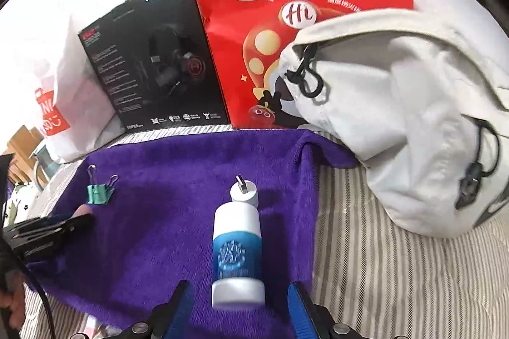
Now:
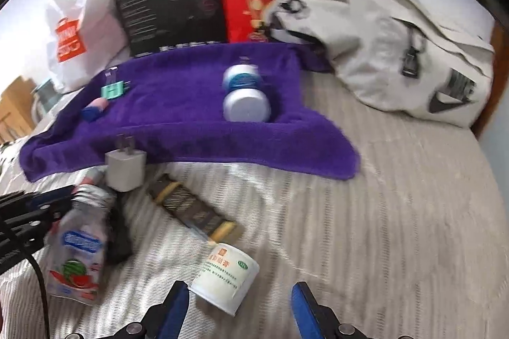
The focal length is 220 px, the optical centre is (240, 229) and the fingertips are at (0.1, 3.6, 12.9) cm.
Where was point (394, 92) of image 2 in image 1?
[438, 222]
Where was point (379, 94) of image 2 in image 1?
[419, 221]
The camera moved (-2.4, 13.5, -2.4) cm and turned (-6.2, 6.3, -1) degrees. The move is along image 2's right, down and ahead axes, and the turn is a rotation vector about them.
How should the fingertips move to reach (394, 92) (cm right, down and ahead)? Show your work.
Match in image 1: (438, 222)
Lens distortion: too large to triangulate
Estimated depth ~ 16.4 cm
Right of the camera ~ 17.0 cm
Down from the camera ~ -15.2 cm
From the fingertips = (right, down, depth) - fingertips = (17.0, -15.2, 16.4) - (0.1, 3.6, 12.9) = (16.9, -18.8, 3.5) cm
Between the fingers? no
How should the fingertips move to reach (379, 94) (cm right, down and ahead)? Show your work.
Match in image 1: (419, 221)
Lens distortion: too large to triangulate
Estimated depth ~ 17.9 cm
Right of the camera ~ 15.8 cm
Down from the camera ~ -15.5 cm
From the fingertips = (right, down, depth) - fingertips = (15.8, -15.5, 17.9) - (0.1, 3.6, 12.9) = (15.7, -19.1, 5.0) cm
Between the fingers? no
